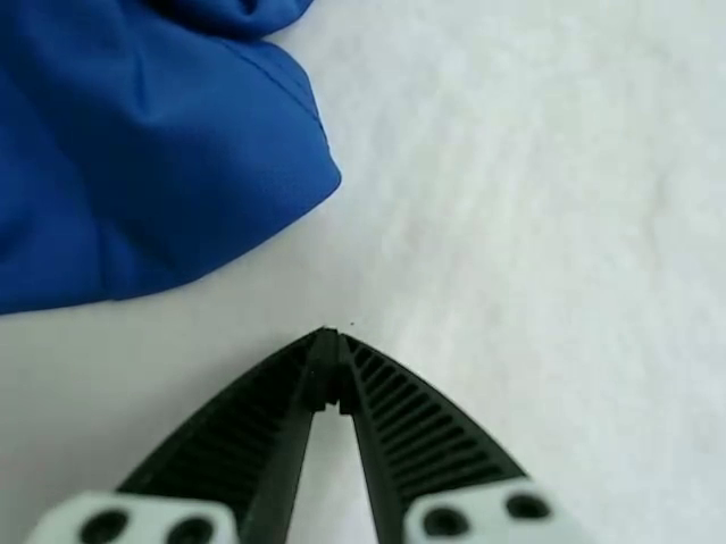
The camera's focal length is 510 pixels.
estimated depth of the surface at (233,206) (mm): 120
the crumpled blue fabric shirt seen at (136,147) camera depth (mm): 109
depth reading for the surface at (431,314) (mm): 135
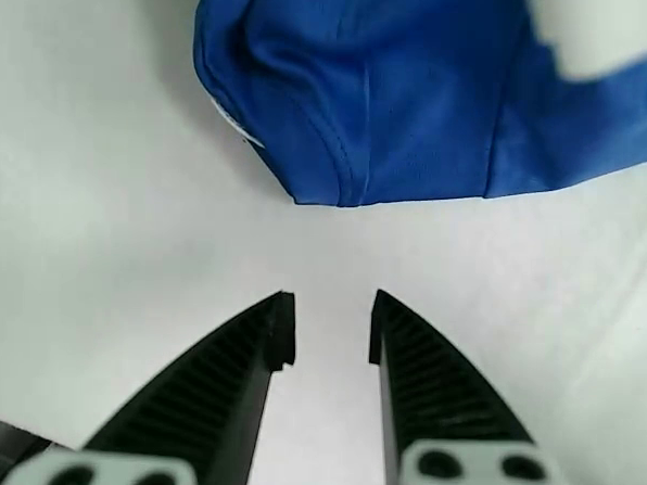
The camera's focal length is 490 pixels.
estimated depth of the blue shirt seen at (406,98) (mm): 159
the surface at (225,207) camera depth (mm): 193
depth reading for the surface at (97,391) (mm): 227
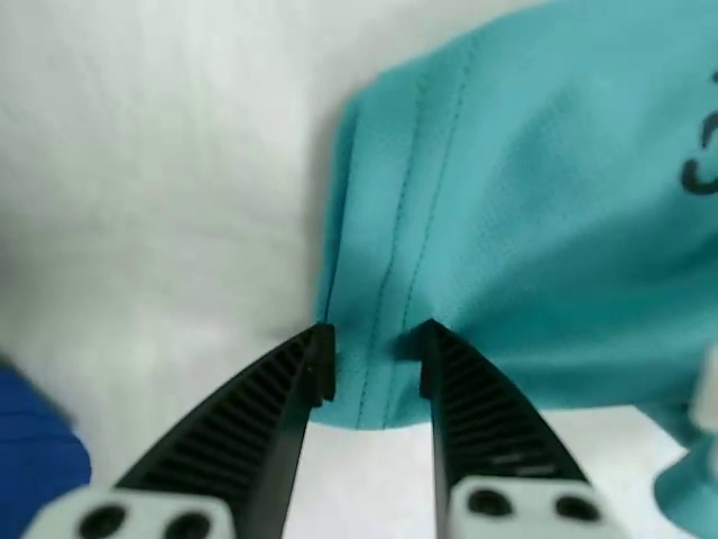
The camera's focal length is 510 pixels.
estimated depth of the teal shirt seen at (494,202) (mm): 104
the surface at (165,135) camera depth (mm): 102
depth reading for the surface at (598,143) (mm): 97
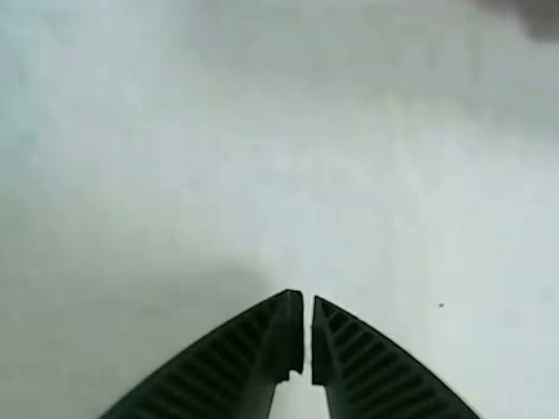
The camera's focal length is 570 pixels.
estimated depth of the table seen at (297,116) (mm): 145
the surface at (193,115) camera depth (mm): 144
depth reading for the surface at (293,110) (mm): 145
